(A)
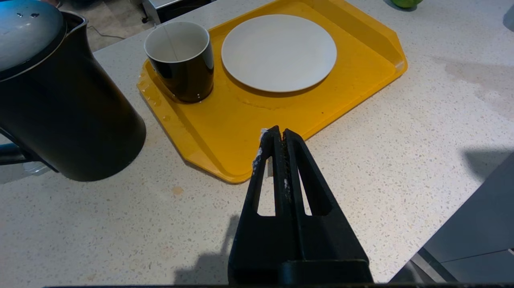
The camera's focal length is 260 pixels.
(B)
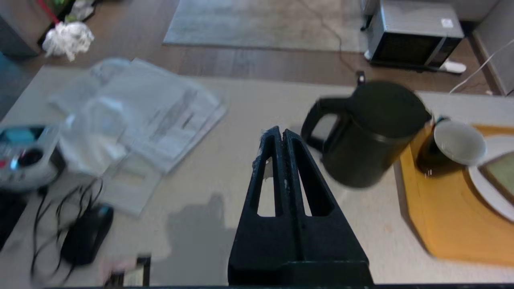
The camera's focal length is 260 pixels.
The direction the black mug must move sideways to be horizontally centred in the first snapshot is right.
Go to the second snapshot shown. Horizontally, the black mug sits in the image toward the right.
